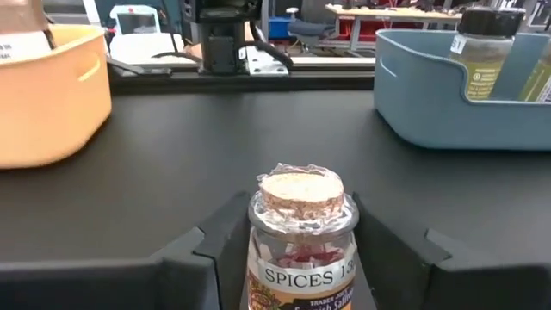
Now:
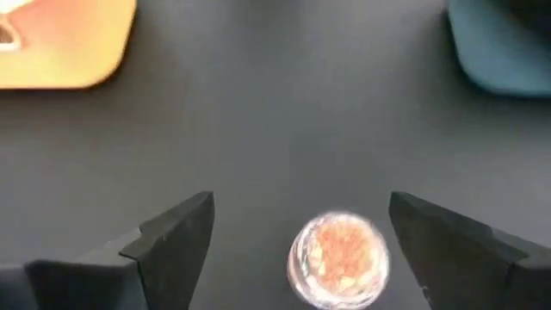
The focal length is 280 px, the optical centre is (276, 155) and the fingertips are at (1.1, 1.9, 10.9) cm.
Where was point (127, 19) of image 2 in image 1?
[99, 120]
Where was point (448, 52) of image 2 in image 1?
[385, 130]
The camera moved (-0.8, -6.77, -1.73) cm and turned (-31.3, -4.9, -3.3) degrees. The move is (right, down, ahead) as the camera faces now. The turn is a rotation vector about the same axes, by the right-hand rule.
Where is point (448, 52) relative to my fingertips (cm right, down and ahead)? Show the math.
Match in image 1: (385, 130)
Lens distortion: small
With the camera's turn undone = (385, 130) rotated by (31.3, 4.9, 3.3) degrees = (451, -47)
Disparity in y = -47 - 52 = -99 px
Pixels from centre = -47 - 155 = -202 px
Depth = (focal length · move down - pixels from centre · move ahead) / disparity = (280 · (-6.77) - (-202) · (-1.73)) / (-99) = (-1895.6 - 349.46) / (-99) = -2245.06 / (-99) = 22.7 cm
Right of the camera ≈ 14.1 cm
Down from the camera ≈ -8.4 cm
From the fingertips = (right, down, depth) - fingertips = (14.1, -8.4, 22.7) - (1.1, 1.9, 10.9) = (13.0, -10.3, 11.8) cm
Between the fingers? no
